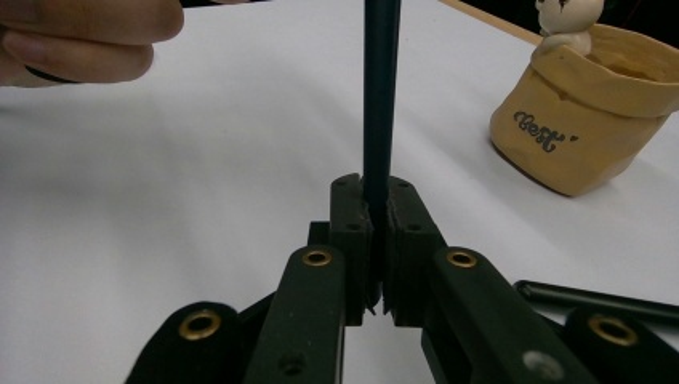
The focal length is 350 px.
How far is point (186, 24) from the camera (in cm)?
35.4
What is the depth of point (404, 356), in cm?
14.0
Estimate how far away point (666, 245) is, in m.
0.19
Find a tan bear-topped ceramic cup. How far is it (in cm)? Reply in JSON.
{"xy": [585, 120], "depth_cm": 18.3}
